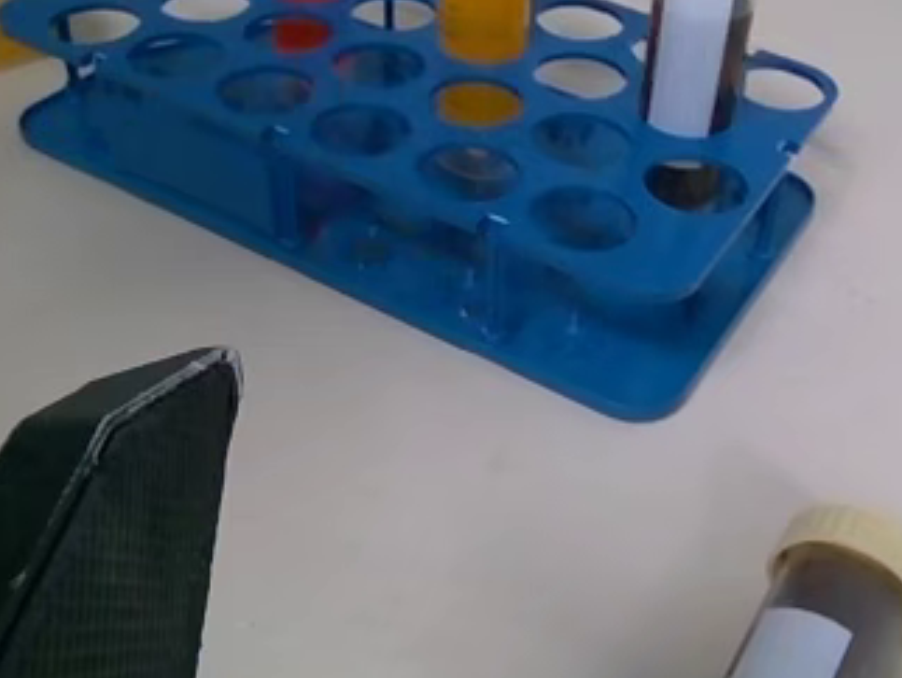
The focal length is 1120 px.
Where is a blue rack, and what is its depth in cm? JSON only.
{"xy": [284, 124], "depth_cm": 30.5}
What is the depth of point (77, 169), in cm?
36.1
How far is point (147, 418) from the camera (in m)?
0.081
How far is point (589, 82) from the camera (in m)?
0.360
